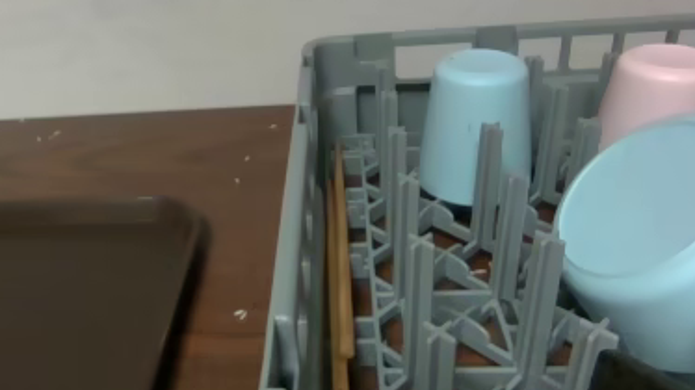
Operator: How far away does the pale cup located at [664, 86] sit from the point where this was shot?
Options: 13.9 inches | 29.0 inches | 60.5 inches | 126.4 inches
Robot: 13.9 inches
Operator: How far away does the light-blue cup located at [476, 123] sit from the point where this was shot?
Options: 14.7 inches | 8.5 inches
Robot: 14.7 inches
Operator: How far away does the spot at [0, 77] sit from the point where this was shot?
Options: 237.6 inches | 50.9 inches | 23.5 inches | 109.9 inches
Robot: 23.5 inches
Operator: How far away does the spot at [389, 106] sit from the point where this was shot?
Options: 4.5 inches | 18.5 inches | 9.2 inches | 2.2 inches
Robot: 18.5 inches
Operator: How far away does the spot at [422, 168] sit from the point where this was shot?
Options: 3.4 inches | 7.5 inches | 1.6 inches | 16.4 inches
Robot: 16.4 inches
